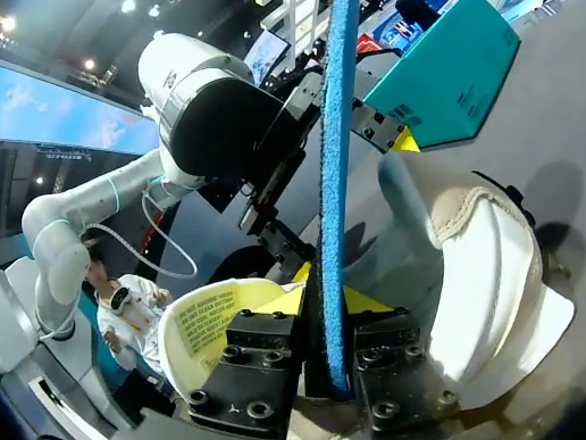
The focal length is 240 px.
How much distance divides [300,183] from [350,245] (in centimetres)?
212.7

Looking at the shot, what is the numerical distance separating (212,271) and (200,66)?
272.4 cm

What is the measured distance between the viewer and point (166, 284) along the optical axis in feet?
8.805

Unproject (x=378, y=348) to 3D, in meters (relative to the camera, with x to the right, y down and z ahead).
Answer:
(0.028, 0.044, 0.070)

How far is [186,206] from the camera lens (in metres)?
2.599

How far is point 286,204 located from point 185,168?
241.7 centimetres

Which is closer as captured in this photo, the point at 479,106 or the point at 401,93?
the point at 479,106

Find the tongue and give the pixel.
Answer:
(409, 214)

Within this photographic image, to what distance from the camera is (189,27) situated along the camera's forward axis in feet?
13.640

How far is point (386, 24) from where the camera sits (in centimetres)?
510.7

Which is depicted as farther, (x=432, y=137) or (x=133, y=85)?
(x=133, y=85)

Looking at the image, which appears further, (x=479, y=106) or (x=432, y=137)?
(x=432, y=137)

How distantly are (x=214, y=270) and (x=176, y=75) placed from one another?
2.697 m

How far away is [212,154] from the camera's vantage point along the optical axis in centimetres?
14.3

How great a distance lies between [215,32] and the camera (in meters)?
4.799

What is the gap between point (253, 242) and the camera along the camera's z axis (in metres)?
2.600

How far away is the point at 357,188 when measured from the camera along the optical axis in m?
0.629

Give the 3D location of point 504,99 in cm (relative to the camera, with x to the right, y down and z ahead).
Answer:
(28.3, -16.0, 20.0)
